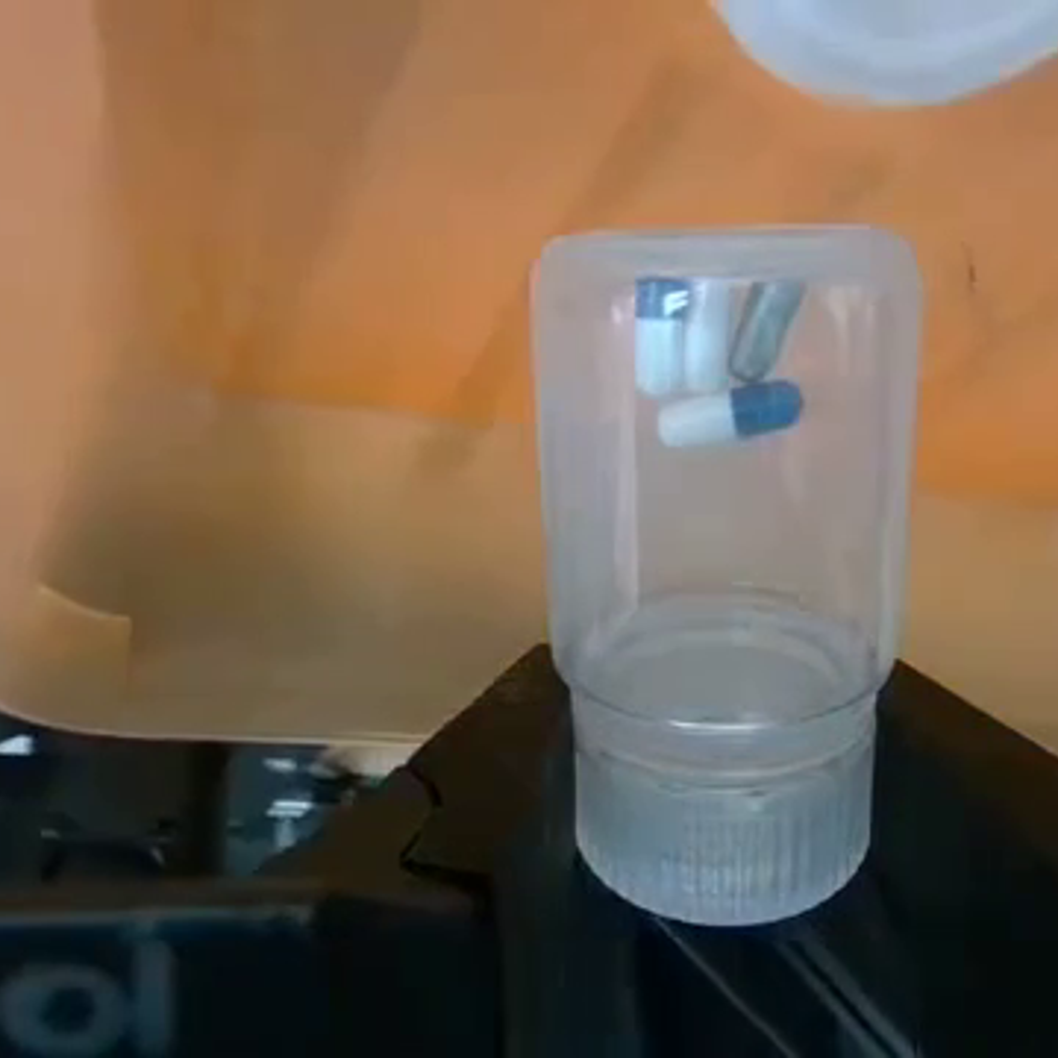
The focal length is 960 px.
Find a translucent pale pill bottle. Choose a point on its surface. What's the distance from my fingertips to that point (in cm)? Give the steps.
Where the fingertips would meet: pixel (729, 703), depth: about 11.0 cm
Translucent pale pill bottle: pixel (730, 512), depth: about 9.2 cm
Ahead = object depth - fingertip depth = 9.2 - 11.0 = -1.8 cm
Right of the fingertips: about -0.2 cm
Down from the fingertips: about -2.1 cm
Total distance = sqrt(ahead^2 + right^2 + down^2) = sqrt((-1.8)^2 + (-0.2)^2 + (-2.1)^2) = 2.8 cm
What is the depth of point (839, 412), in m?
0.089
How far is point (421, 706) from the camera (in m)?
0.176
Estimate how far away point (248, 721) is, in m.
0.163
